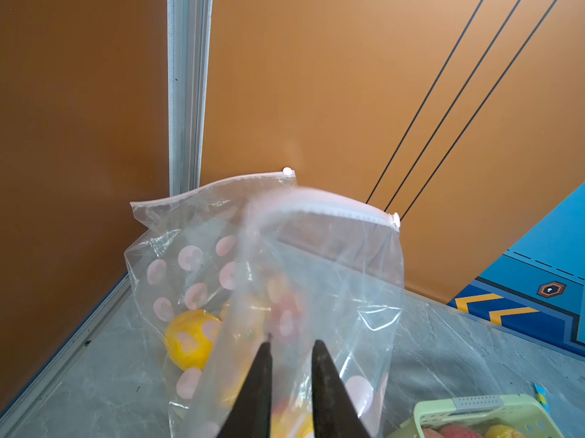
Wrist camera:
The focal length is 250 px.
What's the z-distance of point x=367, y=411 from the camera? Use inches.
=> 12.6 in
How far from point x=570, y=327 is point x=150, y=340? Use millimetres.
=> 819 mm
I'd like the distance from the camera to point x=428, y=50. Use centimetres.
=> 31.3 cm
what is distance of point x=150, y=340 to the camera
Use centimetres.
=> 31.8 cm
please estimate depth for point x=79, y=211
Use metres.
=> 0.277 m
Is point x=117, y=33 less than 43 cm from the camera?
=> Yes
